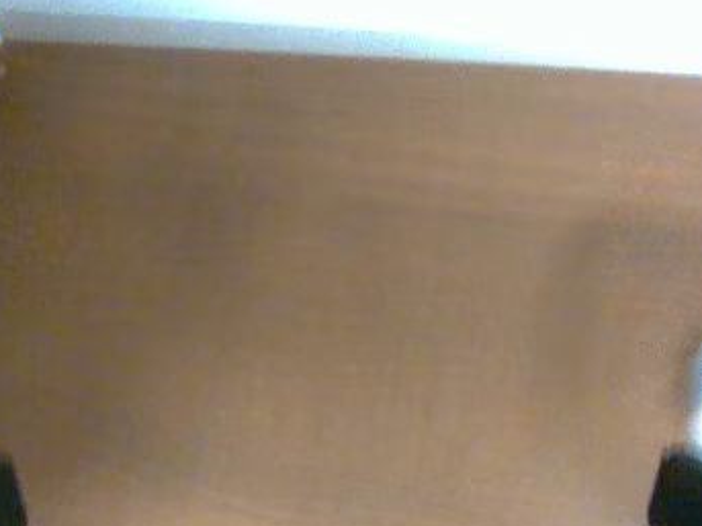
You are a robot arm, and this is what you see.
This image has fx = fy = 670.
Input: Determine the additional camera distance of the spot at pixel <213, 68> over the spot at pixel <281, 451>. (Unit: mm) Reply in plain English.
Output: The extra depth of the spot at pixel <213, 68> over the spot at pixel <281, 451> is 133 mm.
Input: Determine the additional camera distance of the spot at pixel <324, 31> over the spot at pixel <19, 439>. (Unit: mm) Reply in plain English.
Output: The extra depth of the spot at pixel <324, 31> over the spot at pixel <19, 439> is 89 mm.
Input: The spot at pixel <246, 340> — depth, in mm? Reply in plain English.
Output: From where the picture was taken, the spot at pixel <246, 340> is about 526 mm away.
Input: Range to the spot at pixel <692, 344>, in mm? Reply in plain English.
Output: The spot at pixel <692, 344> sits 489 mm from the camera.
Input: distance from camera to the spot at pixel <37, 338>, in mm? Reply in plain English.
Output: The estimated depth of the spot at pixel <37, 338> from the camera is 544 mm.
